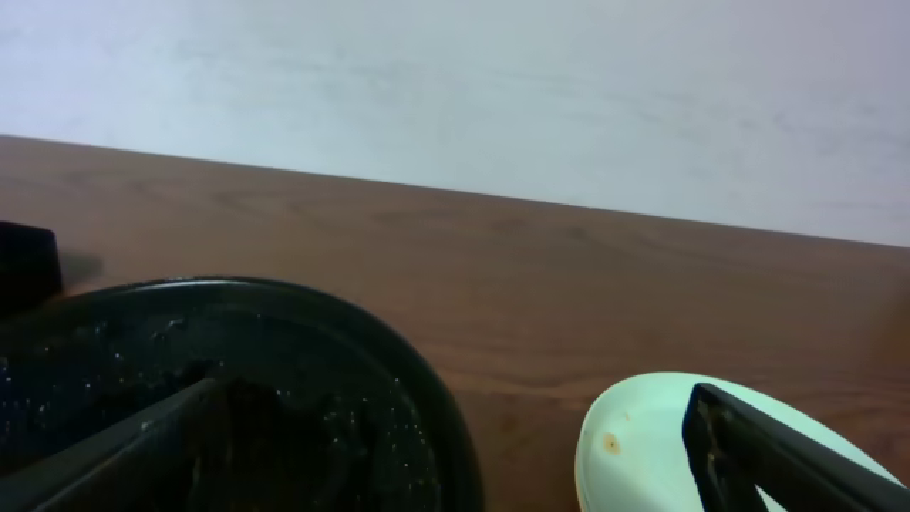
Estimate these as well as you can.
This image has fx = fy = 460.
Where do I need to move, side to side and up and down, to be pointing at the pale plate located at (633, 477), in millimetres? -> right 105, then down 155
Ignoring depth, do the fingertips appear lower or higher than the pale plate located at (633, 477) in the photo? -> higher
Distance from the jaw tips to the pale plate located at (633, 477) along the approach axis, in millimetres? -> 116
